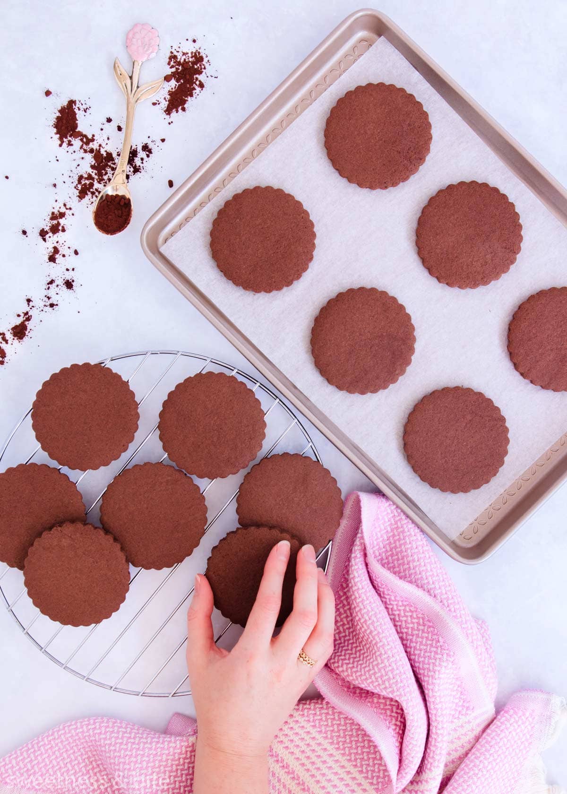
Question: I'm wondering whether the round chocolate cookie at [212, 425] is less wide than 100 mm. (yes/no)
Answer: yes

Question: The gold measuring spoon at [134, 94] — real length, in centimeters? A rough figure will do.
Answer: 15

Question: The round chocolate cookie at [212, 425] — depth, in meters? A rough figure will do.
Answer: 0.55

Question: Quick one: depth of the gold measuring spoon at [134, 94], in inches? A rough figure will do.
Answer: 23

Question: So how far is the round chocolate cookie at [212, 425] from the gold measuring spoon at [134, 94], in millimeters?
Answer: 242

